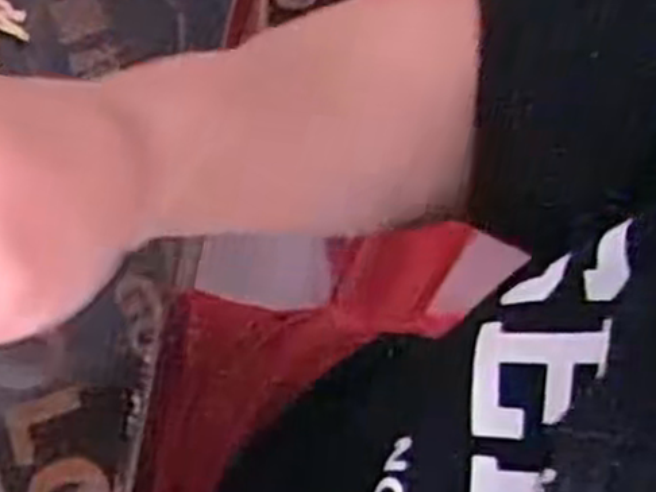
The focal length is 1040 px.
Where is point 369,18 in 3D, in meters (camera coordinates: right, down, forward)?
(0.013, -0.074, 0.337)

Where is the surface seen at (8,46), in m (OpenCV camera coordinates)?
(-0.128, -0.080, 0.403)

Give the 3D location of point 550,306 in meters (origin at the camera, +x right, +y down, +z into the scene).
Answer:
(0.060, 0.016, 0.290)

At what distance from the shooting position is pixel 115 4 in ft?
1.372

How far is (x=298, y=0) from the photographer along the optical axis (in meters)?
0.854

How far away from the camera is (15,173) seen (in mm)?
191

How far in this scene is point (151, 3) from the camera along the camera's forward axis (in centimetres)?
42.1

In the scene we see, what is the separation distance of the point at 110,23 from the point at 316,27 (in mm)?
123

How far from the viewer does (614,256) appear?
0.280 metres

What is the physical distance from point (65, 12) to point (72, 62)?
0.021m

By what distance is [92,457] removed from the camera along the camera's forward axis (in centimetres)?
35.3

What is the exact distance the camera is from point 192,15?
424 millimetres

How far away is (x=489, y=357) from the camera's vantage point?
11.72 inches

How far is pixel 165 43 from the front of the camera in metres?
0.421
